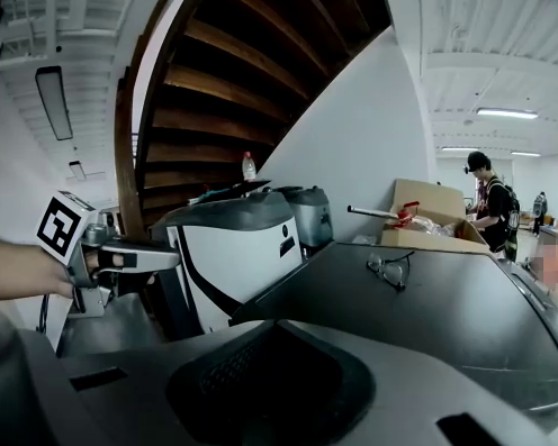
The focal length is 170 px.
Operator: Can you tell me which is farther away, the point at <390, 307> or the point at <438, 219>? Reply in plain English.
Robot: Of the point at <390, 307> and the point at <438, 219>, the more distant from the viewpoint is the point at <438, 219>.
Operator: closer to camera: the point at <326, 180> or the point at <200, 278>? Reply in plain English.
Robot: Comparing the point at <326, 180> with the point at <200, 278>, the nearer to the camera is the point at <200, 278>.
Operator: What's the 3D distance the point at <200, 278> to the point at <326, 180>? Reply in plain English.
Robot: Measured in 3D, the distance from the point at <200, 278> to the point at <326, 180> is 1.367 m.
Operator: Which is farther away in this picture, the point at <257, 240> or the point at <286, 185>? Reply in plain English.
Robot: Given the point at <257, 240> and the point at <286, 185>, the farther one from the lens is the point at <286, 185>.
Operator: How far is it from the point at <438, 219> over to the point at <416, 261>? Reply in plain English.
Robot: The real-world distance between the point at <438, 219> and the point at <416, 261> is approximately 0.932 m.
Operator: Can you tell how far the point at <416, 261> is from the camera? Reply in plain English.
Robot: The point at <416, 261> has a depth from the camera of 0.404 m.
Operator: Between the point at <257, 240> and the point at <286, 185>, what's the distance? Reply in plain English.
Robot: Measured point to point, the point at <257, 240> and the point at <286, 185> are 1.322 m apart.
